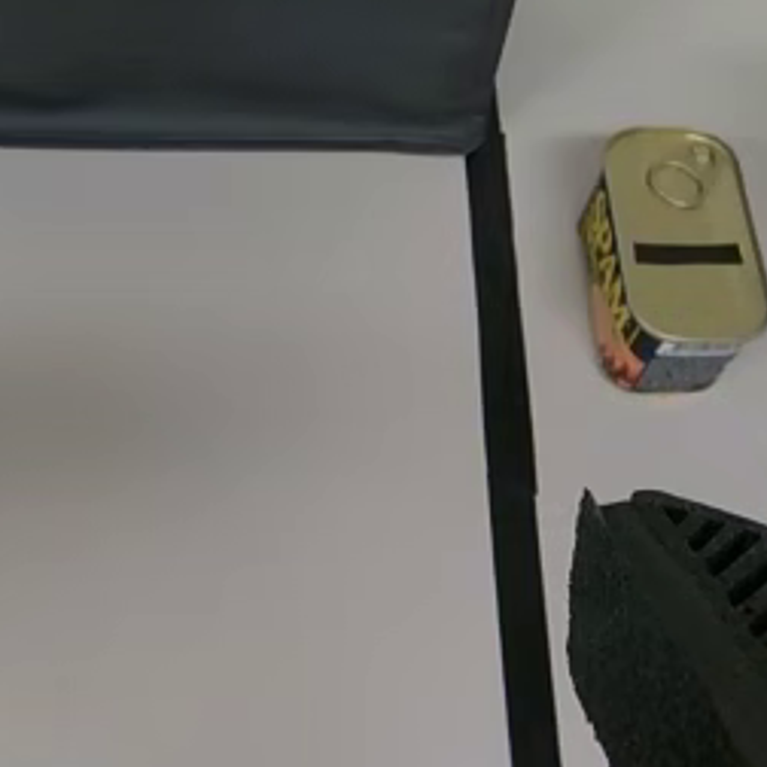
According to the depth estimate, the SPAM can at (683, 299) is 0.455 metres from the camera.
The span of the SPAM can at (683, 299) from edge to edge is 0.064 metres.
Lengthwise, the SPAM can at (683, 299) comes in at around 0.107 metres.
